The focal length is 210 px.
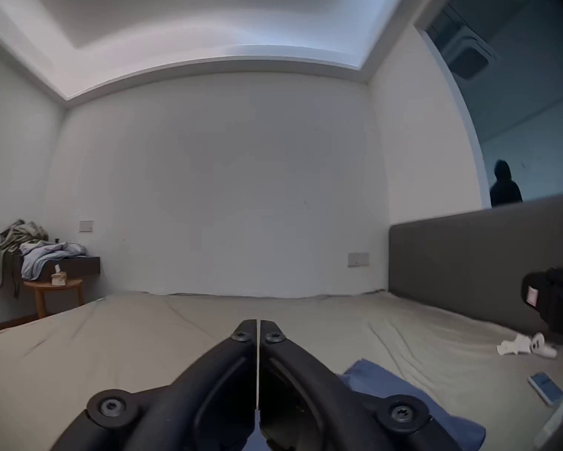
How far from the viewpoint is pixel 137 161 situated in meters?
1.354

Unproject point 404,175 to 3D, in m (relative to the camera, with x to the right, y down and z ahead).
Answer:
(0.886, -0.353, 1.327)

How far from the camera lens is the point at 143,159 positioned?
136.2cm

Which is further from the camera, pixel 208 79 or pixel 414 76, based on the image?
pixel 208 79

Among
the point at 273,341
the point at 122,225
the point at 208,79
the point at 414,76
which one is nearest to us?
the point at 273,341

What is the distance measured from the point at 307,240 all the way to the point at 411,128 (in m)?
1.087

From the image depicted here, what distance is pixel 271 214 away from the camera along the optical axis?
143.9cm

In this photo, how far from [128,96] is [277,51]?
145.2cm

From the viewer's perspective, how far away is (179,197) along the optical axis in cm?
137.6

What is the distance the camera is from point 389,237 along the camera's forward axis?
57.50 inches

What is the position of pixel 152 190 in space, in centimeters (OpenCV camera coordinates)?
(-95.3, -26.6, 135.4)

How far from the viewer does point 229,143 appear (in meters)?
1.449

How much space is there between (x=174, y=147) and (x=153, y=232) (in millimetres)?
661

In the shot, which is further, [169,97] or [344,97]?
[344,97]

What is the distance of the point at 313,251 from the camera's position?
57.10 inches

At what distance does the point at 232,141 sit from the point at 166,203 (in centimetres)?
66.5

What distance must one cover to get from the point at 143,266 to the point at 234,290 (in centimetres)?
70.6

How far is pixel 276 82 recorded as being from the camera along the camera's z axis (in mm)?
1542

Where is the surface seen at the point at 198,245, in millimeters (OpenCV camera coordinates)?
(-567, 139, 1365)

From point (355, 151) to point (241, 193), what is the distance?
94.9 centimetres

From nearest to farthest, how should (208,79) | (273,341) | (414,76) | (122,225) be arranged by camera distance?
(273,341) → (414,76) → (122,225) → (208,79)

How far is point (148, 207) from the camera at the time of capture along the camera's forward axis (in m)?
1.341

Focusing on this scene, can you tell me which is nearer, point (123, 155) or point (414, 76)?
point (414, 76)
